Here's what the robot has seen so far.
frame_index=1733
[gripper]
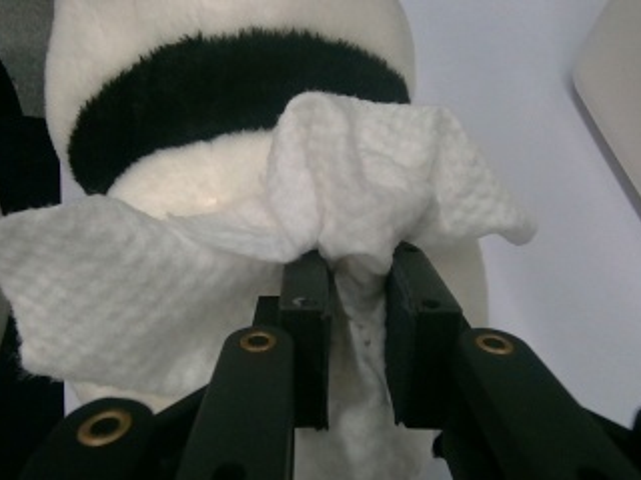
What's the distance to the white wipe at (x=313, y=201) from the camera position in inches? 3.6
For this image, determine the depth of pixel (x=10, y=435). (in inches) 10.3
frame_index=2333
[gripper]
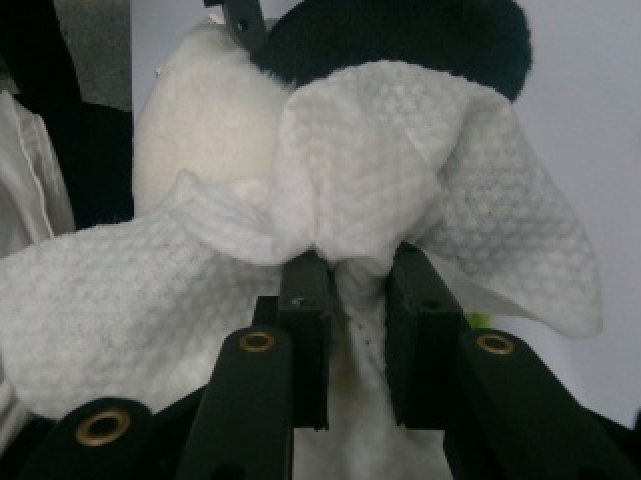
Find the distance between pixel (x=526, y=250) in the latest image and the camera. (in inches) 4.2
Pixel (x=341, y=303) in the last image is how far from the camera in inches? 3.8
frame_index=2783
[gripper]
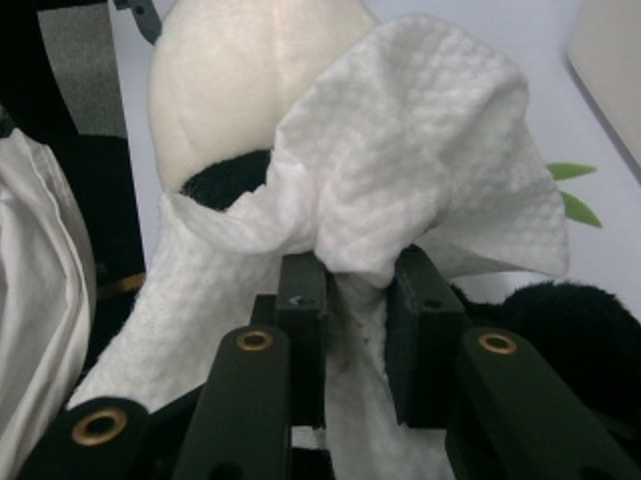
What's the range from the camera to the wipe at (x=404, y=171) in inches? 3.5
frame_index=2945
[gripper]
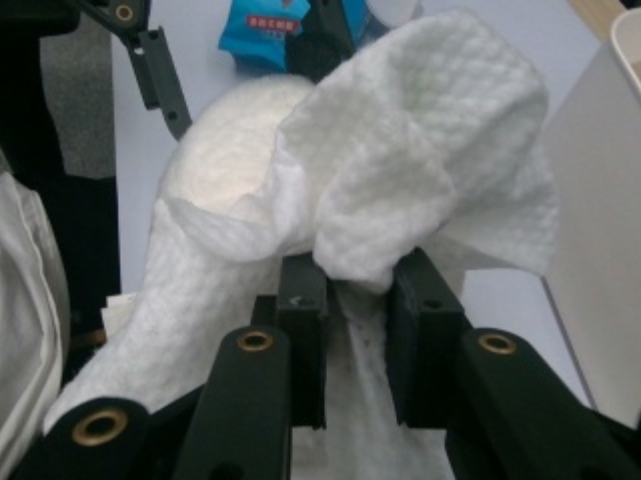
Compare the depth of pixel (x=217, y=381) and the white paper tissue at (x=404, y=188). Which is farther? white paper tissue at (x=404, y=188)
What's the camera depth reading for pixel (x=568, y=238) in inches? 11.7
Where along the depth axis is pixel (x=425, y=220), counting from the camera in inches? 3.5
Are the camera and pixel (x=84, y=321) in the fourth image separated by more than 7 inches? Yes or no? yes
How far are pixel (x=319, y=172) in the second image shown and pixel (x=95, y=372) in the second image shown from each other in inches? 2.5
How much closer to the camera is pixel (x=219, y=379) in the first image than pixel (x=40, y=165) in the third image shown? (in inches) 12.2
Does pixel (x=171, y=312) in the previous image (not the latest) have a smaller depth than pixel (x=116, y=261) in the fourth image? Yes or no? yes
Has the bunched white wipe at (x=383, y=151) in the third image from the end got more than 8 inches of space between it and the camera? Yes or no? no
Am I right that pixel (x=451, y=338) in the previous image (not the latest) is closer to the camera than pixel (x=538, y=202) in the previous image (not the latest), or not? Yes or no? yes
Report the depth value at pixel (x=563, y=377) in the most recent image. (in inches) 11.9
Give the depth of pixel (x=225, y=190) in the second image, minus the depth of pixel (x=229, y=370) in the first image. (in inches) 1.5
